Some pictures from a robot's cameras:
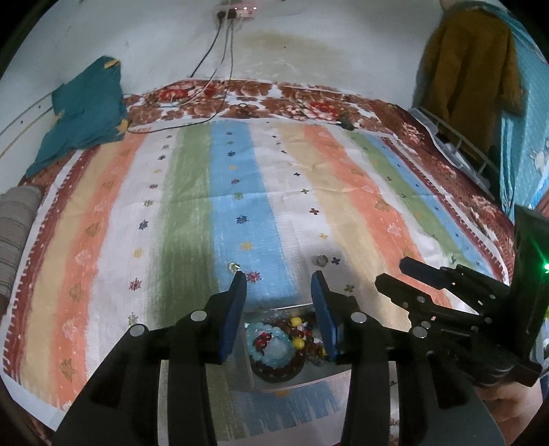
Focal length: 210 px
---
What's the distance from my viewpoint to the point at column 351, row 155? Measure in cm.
62 centimetres
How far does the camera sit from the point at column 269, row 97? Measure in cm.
80 centimetres
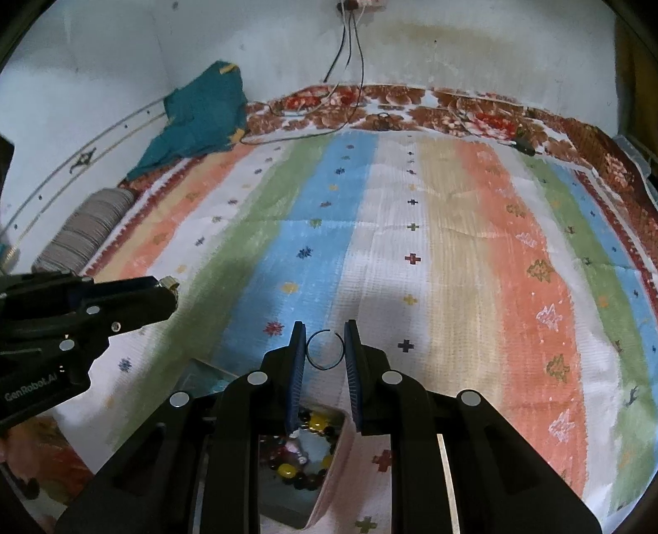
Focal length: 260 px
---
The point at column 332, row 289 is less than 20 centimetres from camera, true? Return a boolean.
false
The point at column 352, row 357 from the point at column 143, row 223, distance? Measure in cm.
62 centimetres
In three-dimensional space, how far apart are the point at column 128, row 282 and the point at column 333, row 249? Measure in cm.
26 centimetres
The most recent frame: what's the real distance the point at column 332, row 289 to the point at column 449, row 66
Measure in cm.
92 centimetres
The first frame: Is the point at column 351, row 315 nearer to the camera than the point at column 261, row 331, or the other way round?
the point at column 351, row 315
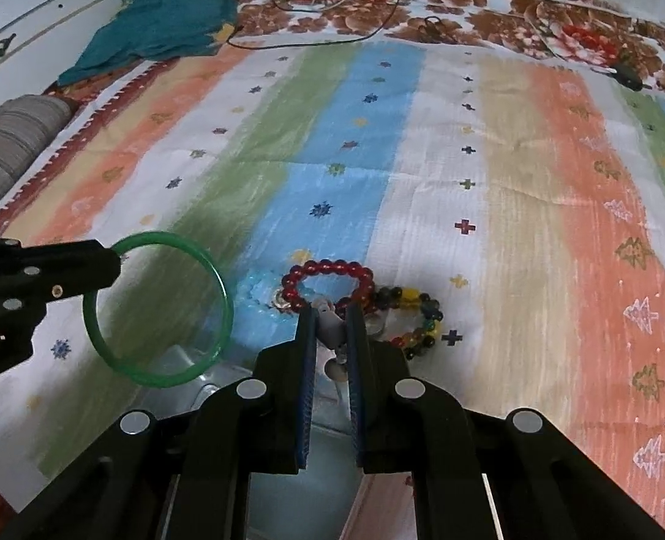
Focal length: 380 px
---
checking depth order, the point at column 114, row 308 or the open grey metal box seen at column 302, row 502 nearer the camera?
the open grey metal box seen at column 302, row 502
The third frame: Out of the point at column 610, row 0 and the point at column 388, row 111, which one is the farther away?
the point at column 610, row 0
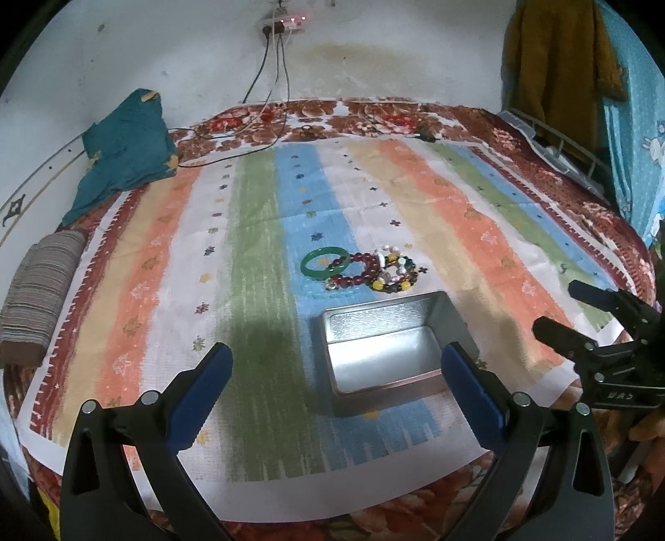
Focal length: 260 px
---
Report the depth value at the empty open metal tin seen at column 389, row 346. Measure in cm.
29 centimetres
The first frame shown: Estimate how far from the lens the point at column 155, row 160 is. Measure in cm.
46 centimetres
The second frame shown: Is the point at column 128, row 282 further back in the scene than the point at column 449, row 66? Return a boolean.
false
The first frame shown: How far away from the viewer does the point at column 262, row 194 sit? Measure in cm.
43 centimetres
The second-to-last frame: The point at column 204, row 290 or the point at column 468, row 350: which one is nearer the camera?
the point at column 468, row 350
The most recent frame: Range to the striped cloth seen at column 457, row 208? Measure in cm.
50 centimetres
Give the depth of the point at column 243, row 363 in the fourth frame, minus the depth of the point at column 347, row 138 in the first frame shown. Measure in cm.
-45 centimetres
